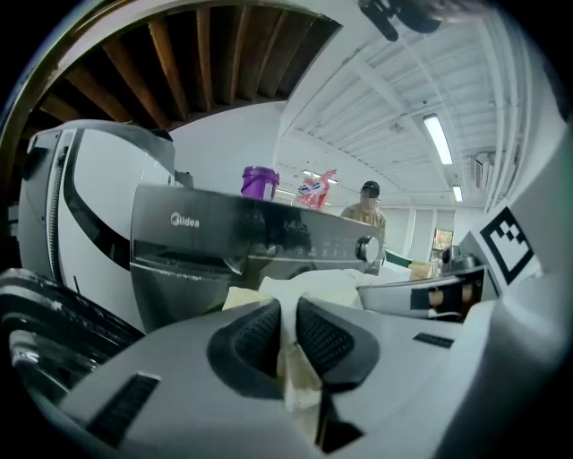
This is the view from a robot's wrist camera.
(1) distance camera the spot at (216,301)
Use m.
Solution: 0.182 m
(2) In the actual world, the spot at (321,243) is how far from the purple jug at (260,182) (m)?
Solution: 0.375 m
(3) How far is the purple jug at (260,182) from me, looking through this camera (m)?
Solution: 0.504 m
(4) The spot at (231,206) or the spot at (313,212), farther from camera?
Solution: The spot at (313,212)
(5) Estimate the real-world distance between the spot at (231,206) and the spot at (368,270). Use m.
Solution: 0.353 m
(6) How far back from the lens is the spot at (355,142) (m)?
Solution: 2.137 m
